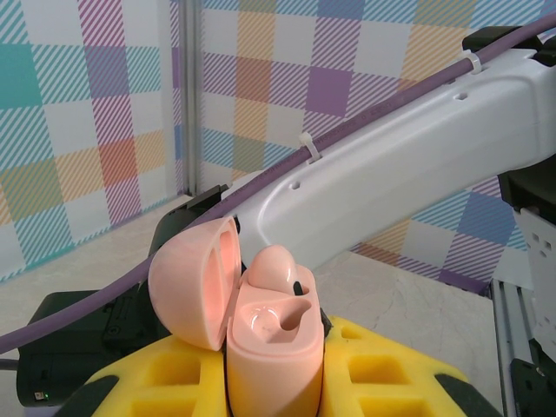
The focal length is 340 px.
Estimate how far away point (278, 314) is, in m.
0.078
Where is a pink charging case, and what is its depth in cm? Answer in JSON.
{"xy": [205, 303], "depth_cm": 6.3}
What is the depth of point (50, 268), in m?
0.574
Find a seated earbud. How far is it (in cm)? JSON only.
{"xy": [273, 269], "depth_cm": 8.6}
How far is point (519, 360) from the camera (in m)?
0.479
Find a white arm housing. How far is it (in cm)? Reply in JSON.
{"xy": [485, 125], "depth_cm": 16.4}
